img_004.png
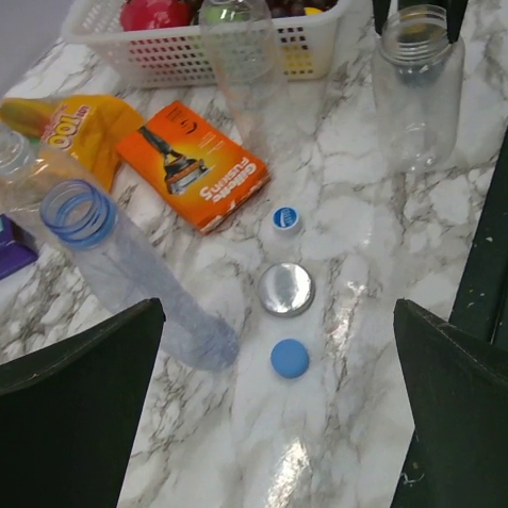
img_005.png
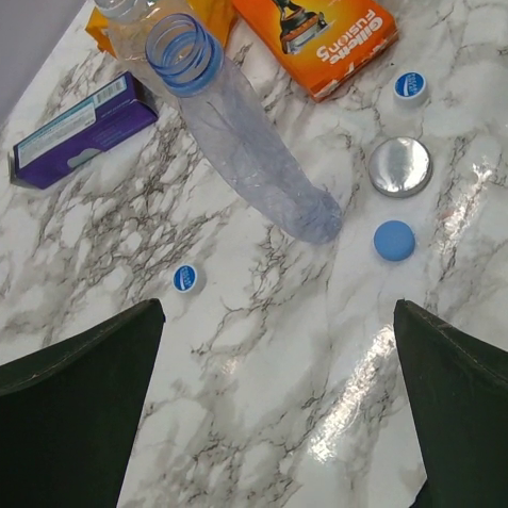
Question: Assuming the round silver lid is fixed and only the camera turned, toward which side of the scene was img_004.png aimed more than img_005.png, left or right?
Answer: right

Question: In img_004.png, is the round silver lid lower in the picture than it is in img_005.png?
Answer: yes

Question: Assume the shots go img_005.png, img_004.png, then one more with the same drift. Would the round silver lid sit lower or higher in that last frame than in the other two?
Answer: lower

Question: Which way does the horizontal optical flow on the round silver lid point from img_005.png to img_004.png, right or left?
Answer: left

